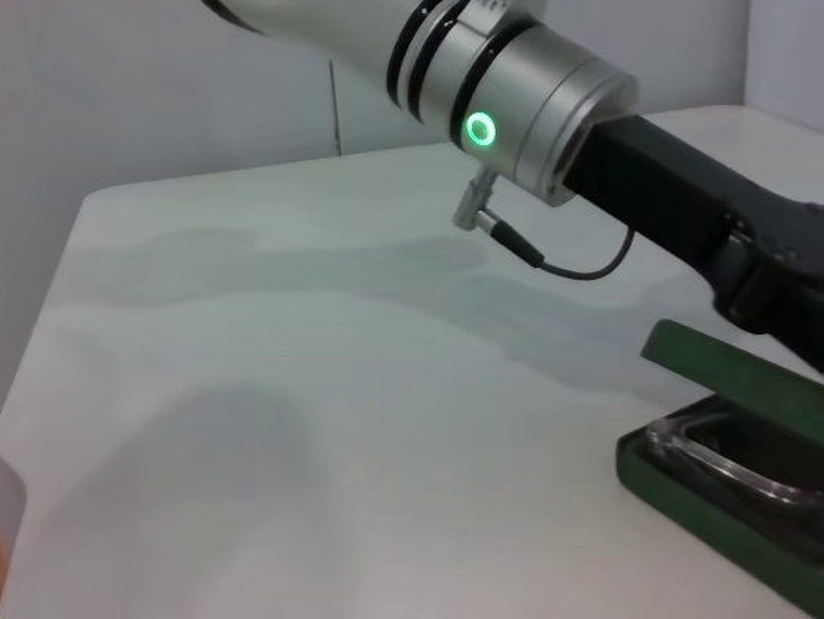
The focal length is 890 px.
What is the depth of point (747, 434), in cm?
33.8
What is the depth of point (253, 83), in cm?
76.4
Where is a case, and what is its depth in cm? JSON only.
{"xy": [706, 499], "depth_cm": 30.6}
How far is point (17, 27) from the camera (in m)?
0.72
